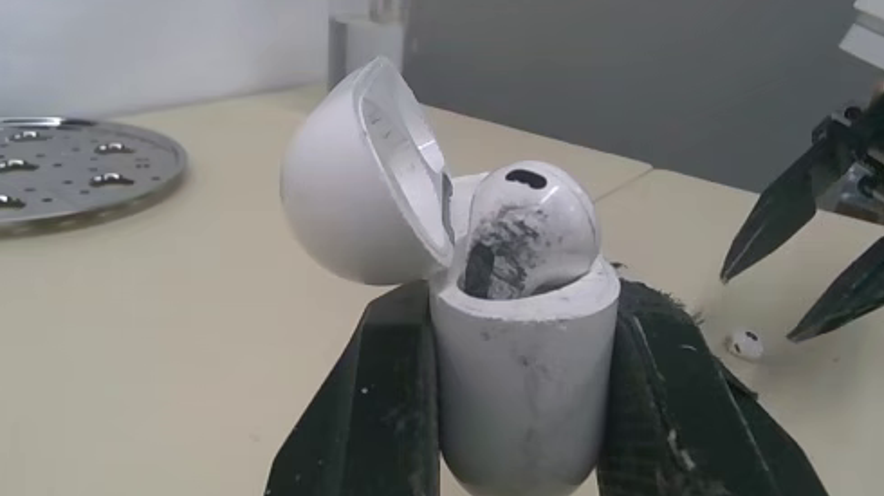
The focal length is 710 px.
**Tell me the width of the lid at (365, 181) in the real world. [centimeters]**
~2 cm.

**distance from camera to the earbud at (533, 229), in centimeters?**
~7 cm.

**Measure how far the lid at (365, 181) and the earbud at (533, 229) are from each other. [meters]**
~0.02 m.

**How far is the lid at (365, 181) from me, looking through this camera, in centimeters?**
~7 cm.

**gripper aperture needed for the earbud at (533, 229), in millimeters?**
~14 mm.

